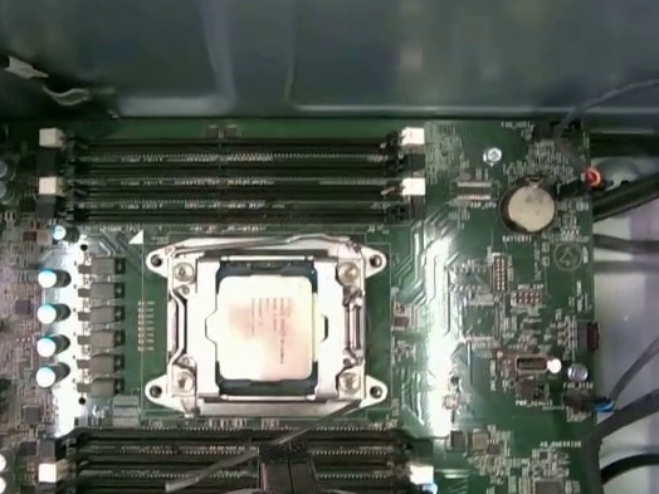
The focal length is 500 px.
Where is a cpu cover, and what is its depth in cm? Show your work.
Pixel: (186, 328)
Edge pixels: (167, 326), (365, 326)
Apparent size = 365 - 167 = 198 px
Actual size ~ 8.3 cm
Distance from the camera = focal length * actual size / apparent size = 500 * 8.3 / 198 = 21.0 cm
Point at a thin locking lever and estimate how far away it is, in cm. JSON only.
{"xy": [234, 458], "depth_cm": 21.0}
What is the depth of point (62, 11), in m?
0.14
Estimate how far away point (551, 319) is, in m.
0.21
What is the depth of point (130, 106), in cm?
21.5
